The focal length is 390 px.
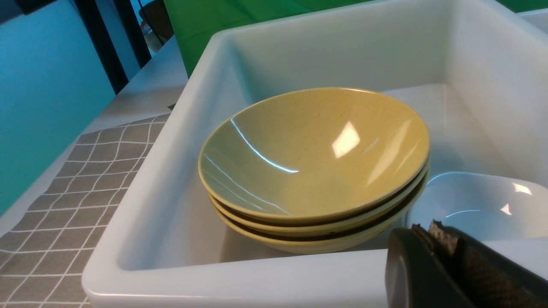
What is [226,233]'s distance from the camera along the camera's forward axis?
1.475 ft

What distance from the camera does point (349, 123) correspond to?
0.474 metres

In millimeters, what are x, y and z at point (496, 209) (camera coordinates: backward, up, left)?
(-394, -52, -224)

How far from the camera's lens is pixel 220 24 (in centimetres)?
72.3

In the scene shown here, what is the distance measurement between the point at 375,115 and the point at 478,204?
0.474ft

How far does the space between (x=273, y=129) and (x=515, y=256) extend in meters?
0.318

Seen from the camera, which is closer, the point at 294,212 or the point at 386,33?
the point at 294,212

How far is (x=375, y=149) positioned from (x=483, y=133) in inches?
7.30

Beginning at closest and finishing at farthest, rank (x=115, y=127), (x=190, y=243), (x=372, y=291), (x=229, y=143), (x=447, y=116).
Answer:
(x=372, y=291), (x=190, y=243), (x=229, y=143), (x=447, y=116), (x=115, y=127)

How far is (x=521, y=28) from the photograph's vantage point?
416 millimetres

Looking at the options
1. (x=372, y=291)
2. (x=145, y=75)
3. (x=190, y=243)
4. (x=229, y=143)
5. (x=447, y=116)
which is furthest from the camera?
(x=145, y=75)

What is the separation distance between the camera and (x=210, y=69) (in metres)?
0.525

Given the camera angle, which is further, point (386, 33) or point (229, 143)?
point (386, 33)

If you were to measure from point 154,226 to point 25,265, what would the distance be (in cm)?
31.0

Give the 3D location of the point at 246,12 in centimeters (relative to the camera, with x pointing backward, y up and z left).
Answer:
(-70.1, 26.5, 5.3)

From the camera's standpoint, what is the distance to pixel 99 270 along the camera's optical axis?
0.809 feet

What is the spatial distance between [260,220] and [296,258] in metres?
0.096

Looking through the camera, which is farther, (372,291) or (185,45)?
(185,45)

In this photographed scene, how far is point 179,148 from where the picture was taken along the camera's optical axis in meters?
0.376

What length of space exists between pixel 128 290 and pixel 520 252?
219mm

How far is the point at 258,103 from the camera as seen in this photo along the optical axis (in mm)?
478

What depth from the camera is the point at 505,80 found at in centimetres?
45.2

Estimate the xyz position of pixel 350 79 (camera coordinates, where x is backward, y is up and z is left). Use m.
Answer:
(-0.664, 0.137, -0.128)
